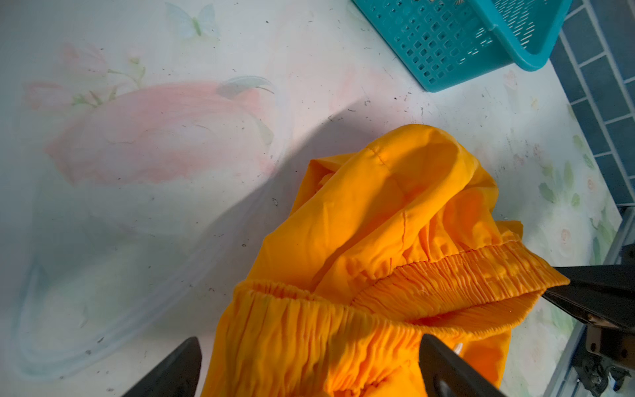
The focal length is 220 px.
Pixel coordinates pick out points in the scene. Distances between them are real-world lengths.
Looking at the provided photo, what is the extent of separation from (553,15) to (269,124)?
31.8 centimetres

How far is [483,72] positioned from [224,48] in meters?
0.273

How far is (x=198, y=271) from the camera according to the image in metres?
0.183

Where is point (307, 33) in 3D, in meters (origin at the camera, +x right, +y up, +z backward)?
(-0.003, 0.187, -0.246)

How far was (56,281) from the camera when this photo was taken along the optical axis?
151mm

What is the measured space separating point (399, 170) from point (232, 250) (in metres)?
0.156

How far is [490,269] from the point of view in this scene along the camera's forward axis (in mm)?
197

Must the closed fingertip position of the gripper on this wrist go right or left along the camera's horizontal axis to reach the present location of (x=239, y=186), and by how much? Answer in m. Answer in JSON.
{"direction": "left", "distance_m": 0.063}

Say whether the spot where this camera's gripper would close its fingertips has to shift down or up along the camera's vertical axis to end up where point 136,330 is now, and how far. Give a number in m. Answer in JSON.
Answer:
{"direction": "down", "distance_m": 0.029}

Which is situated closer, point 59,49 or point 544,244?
point 59,49

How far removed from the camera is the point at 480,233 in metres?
0.206

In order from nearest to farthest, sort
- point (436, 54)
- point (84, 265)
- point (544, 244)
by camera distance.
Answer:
point (84, 265)
point (436, 54)
point (544, 244)

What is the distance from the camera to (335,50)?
25.8 centimetres

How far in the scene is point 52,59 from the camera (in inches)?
6.44

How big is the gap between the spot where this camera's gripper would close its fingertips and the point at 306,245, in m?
0.072

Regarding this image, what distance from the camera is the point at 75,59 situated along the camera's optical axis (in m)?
0.168

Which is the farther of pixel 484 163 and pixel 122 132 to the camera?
pixel 484 163

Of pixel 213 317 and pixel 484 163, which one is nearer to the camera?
pixel 213 317

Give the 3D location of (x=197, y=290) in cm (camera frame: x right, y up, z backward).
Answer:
(-9.2, -5.8, -18.2)

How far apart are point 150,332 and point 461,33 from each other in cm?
38.1

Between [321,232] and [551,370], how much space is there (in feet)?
1.540

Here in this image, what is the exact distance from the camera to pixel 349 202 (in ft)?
0.560

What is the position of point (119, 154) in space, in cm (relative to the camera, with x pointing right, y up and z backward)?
(-14.7, 4.3, -17.2)

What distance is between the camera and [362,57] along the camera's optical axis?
10.76 inches

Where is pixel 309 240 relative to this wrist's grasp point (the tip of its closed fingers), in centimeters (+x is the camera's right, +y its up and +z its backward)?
(0.0, 3.3, -6.7)

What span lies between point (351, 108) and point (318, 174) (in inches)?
3.95

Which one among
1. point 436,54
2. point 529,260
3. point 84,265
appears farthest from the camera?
point 436,54
